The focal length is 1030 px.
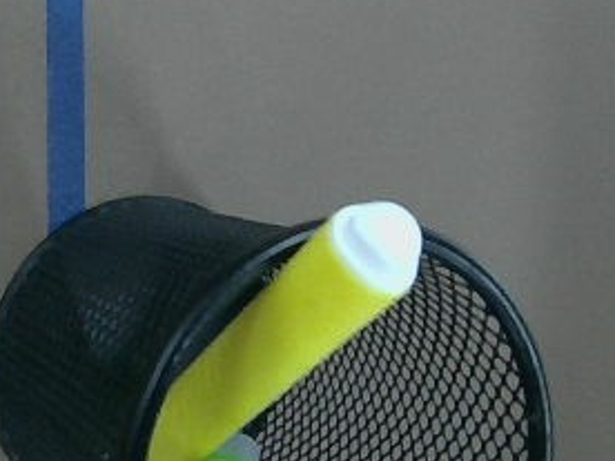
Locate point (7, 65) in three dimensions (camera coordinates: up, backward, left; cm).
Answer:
(4.0, -24.2, 7.3)

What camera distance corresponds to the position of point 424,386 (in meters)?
0.24

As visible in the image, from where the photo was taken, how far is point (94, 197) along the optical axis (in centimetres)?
25.7

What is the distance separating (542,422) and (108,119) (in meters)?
0.12

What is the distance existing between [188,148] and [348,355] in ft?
0.22

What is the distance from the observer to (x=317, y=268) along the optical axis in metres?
0.17

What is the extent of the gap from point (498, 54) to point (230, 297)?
0.575ft

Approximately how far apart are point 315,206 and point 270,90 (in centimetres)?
3.5

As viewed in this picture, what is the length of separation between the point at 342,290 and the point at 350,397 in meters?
0.10

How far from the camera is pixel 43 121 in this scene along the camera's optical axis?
0.25 metres

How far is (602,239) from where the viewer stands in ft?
1.15

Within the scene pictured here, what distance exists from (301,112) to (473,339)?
0.09m

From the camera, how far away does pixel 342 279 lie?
168 millimetres

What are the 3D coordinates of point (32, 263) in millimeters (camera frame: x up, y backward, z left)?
(-9, -246, 67)

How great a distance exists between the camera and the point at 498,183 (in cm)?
32.7

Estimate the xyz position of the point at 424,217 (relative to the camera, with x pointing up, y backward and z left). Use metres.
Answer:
(0.004, -0.313, -0.034)

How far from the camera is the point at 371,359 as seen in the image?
255 mm

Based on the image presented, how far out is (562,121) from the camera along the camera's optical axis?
13.31 inches
